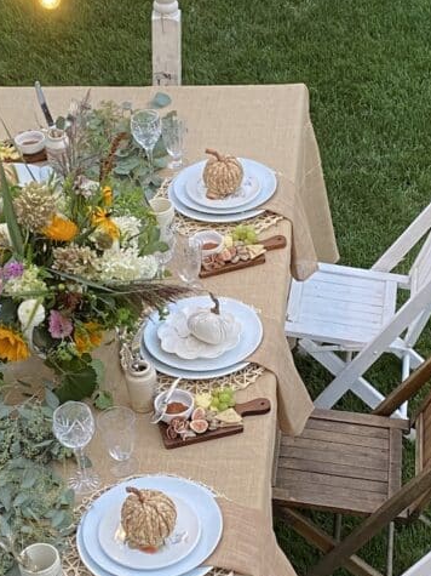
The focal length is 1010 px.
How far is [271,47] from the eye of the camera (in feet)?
18.8

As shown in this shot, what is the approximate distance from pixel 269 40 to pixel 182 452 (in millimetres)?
3958

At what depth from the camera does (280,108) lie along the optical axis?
3.47 metres

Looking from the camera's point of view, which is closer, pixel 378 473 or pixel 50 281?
pixel 50 281

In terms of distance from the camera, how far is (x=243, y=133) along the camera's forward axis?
336cm

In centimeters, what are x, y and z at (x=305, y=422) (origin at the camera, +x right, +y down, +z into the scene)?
(24, 36, 271)

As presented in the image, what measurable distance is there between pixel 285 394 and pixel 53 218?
76 cm

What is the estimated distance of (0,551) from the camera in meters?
2.02

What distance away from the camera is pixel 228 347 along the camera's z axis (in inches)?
98.0

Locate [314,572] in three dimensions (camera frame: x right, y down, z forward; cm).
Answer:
(28, 80, 280)

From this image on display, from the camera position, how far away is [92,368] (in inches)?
91.0

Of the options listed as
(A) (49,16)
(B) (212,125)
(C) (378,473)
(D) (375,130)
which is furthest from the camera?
(A) (49,16)

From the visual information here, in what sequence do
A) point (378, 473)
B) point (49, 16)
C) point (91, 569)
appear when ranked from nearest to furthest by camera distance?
point (91, 569) → point (378, 473) → point (49, 16)

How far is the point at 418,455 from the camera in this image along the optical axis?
2748mm

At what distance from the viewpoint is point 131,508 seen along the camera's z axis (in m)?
1.99

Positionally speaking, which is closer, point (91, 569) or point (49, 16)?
point (91, 569)

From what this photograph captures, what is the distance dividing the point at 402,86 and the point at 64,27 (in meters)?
1.97

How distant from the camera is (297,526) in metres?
2.78

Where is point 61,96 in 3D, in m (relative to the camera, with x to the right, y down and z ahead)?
(-0.53, -0.66, 3.57)

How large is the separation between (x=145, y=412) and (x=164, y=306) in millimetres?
319

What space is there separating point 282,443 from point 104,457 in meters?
0.75

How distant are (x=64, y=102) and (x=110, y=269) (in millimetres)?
1564

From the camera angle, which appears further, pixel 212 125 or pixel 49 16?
pixel 49 16
